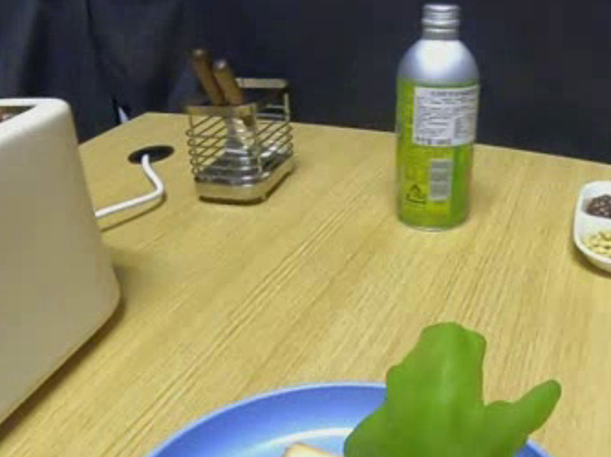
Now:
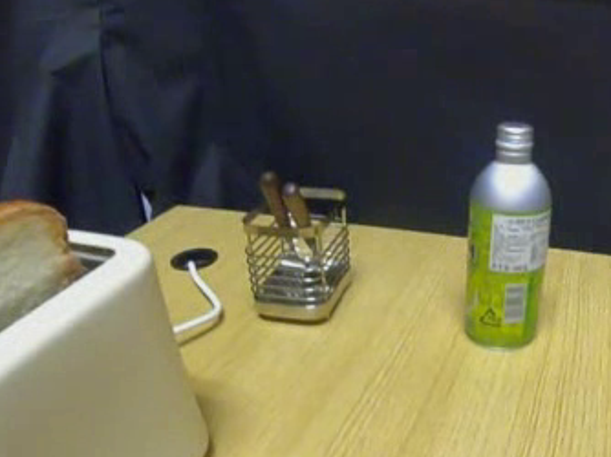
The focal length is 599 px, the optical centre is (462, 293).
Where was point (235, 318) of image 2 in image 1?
[175, 200]
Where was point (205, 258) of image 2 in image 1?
[162, 153]
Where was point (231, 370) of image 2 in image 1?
[160, 243]
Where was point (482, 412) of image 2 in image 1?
[393, 283]
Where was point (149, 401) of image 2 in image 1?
[53, 247]
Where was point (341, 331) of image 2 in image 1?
[273, 211]
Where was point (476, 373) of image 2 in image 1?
[396, 250]
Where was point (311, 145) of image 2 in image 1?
[279, 55]
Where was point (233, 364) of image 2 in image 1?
[163, 239]
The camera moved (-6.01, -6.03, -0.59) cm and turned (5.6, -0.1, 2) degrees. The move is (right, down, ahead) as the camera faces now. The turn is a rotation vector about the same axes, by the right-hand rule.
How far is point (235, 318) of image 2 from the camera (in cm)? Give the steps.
Same point in image 1: (175, 200)
Lens distortion: too large to triangulate
Depth ≈ 50.9 cm
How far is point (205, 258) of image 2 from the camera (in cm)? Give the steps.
Same point in image 1: (162, 153)
Lens distortion: too large to triangulate
Depth ≈ 61.3 cm
